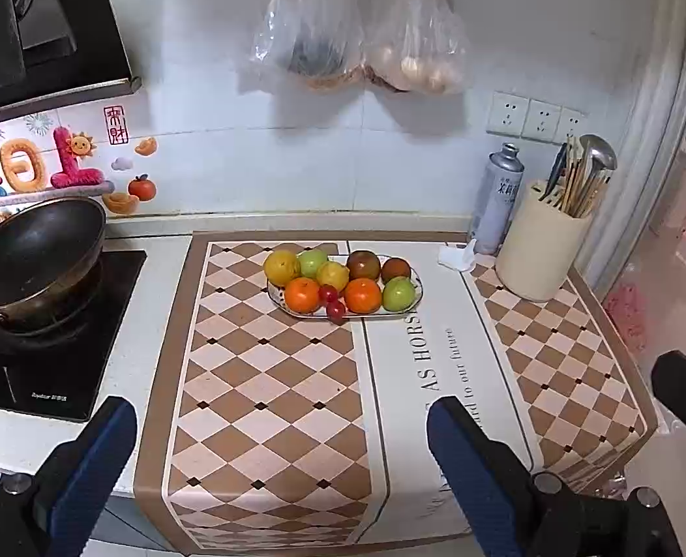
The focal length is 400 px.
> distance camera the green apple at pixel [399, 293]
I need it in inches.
Roughly 26.1 in.
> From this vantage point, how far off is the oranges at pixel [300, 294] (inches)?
Roughly 25.1 in.
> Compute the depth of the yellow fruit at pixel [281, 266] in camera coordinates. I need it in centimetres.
Roughly 65.7 cm.
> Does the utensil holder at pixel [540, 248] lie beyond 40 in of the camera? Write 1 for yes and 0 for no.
0
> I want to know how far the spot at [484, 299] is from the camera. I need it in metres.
Roughly 0.751 m.
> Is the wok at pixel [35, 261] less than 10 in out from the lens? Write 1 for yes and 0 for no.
0
